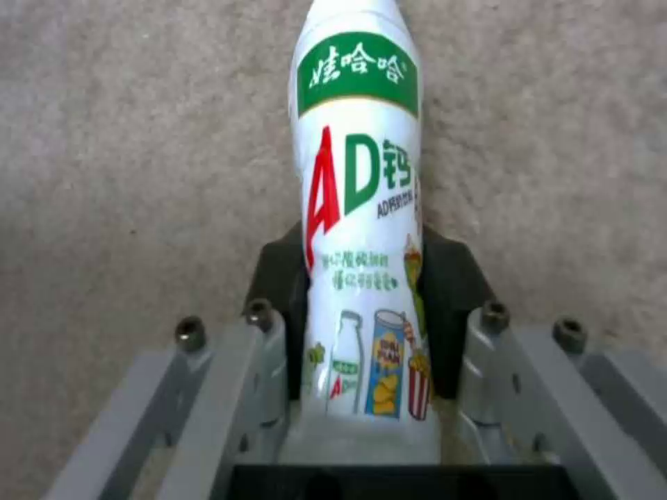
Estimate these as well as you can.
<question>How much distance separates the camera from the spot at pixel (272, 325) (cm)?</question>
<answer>I'd say 8.6 centimeters.</answer>
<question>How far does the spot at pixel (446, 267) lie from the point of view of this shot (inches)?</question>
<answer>Close to 4.0 inches.</answer>
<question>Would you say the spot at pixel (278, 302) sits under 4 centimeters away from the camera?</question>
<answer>No.</answer>
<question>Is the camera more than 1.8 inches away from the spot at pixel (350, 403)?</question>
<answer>Yes.</answer>
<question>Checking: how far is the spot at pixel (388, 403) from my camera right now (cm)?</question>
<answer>It's roughly 8.7 centimeters from the lens.</answer>
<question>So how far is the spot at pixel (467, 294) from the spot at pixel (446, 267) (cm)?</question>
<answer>Somewhere around 1.0 centimeters.</answer>
